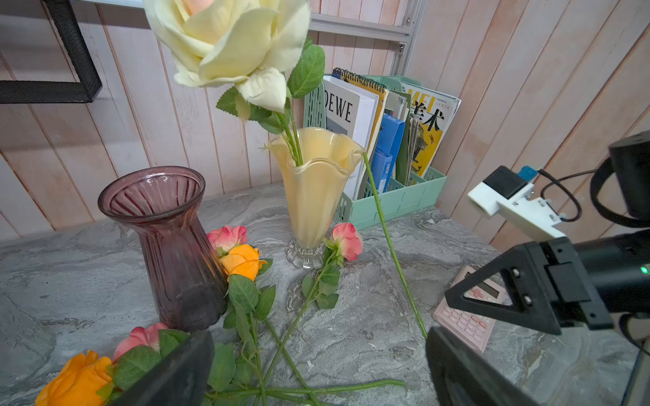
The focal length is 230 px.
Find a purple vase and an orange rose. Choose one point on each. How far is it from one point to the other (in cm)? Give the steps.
Purple vase: pixel (152, 200), depth: about 27.0 cm
Orange rose: pixel (242, 263), depth: about 35.3 cm
Gap in the image plane: about 11.8 cm
Depth gap = 35.3 - 27.0 = 8.3 cm
Distance = sqrt(gap in the image plane^2 + depth gap^2) = sqrt(11.8^2 + 8.3^2) = 14.4 cm
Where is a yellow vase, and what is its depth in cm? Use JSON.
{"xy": [315, 182], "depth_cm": 31.3}
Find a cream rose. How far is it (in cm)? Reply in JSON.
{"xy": [233, 41], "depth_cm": 10.9}
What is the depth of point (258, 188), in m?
0.64
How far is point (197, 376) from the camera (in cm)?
8.6
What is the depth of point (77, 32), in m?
0.30
